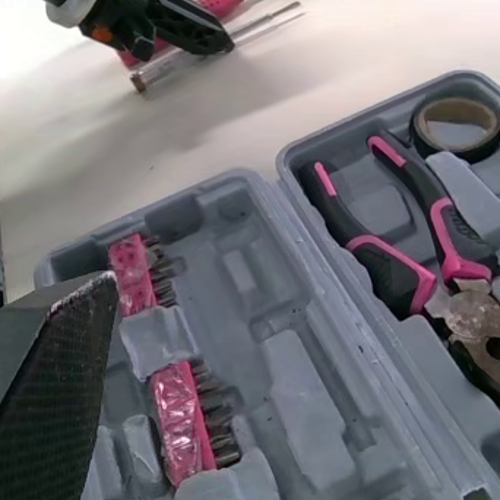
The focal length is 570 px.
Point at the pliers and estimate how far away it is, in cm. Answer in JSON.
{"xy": [471, 320], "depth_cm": 21.2}
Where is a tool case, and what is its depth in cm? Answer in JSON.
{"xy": [367, 437], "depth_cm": 19.7}
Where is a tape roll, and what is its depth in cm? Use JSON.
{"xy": [455, 110], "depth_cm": 28.8}
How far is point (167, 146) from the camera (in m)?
0.339
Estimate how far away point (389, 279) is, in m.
0.230
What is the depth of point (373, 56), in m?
0.345
